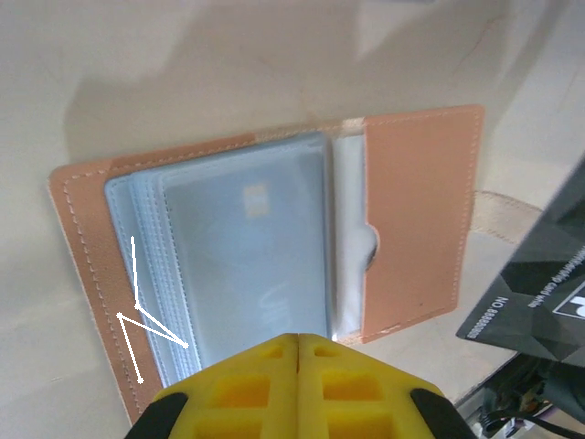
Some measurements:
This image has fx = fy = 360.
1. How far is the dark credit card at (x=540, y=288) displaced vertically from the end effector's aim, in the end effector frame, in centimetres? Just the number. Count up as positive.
0.8
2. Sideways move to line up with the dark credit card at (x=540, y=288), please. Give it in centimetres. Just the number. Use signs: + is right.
7.1
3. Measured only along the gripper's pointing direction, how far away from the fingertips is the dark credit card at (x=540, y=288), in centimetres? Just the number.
1.7
